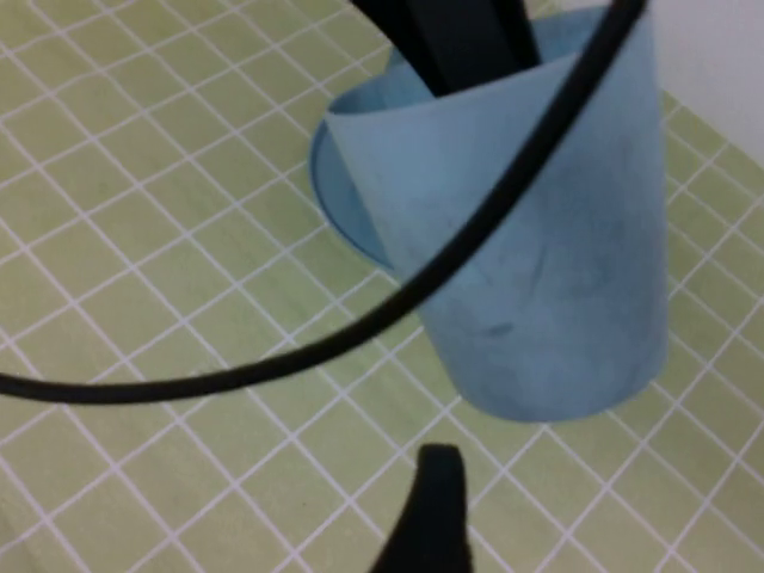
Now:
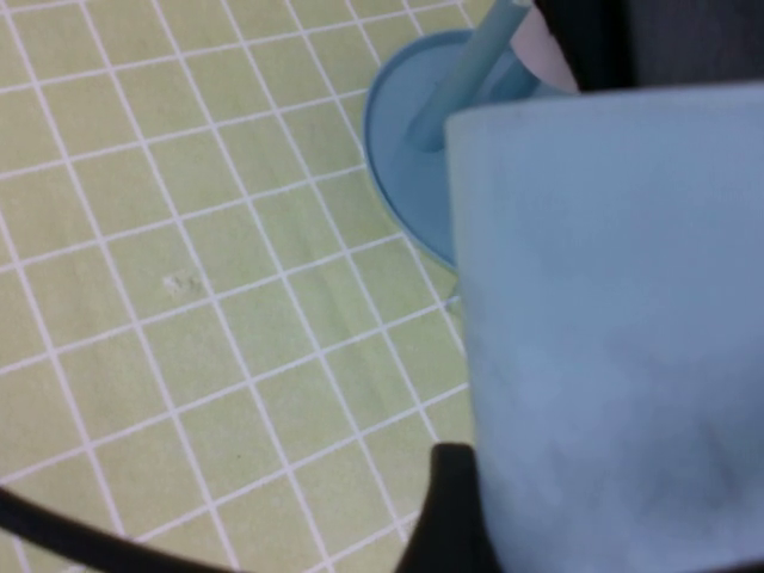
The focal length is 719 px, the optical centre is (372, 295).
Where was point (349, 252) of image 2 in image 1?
[338, 301]
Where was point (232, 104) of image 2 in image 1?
[197, 210]
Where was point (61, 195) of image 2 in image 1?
[78, 333]
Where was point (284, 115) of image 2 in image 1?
[244, 205]
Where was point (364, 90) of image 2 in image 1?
[304, 162]
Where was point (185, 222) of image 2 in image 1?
[191, 321]
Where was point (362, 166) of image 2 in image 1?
[324, 225]
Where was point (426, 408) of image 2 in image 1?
[450, 410]
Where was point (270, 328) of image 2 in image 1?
[293, 386]
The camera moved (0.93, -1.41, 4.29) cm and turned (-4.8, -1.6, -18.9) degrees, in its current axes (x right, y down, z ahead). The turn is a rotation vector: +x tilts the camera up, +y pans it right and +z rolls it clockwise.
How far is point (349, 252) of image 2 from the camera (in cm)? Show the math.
Match in image 1: (338, 301)
Lens distortion: small
Without the rotation = (338, 301) rotated by (4.8, 1.6, 18.9) degrees = (367, 234)
Parallax in x = 367 - 349 = 18 px
Pixels from centre = 367 - 372 = -5 px
Depth = (focal length · move right - pixels from centre · move ahead) / parallax = (719 · 0.93 - (-5) · 4.29) / 18 = (668.67 - (-21.45)) / 18 = 690.12 / 18 = 38.3 cm
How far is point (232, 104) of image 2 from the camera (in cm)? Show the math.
Match in image 1: (197, 210)
Lens distortion: small
Without the rotation = (197, 210) rotated by (4.8, 1.6, 18.9) degrees = (262, 100)
Parallax in x = 262 - 232 = 30 px
Pixels from centre = 262 - 372 = -110 px
Depth = (focal length · move right - pixels from centre · move ahead) / parallax = (719 · 0.93 - (-110) · 4.29) / 30 = (668.67 - (-471.9)) / 30 = 1140.57 / 30 = 38.0 cm
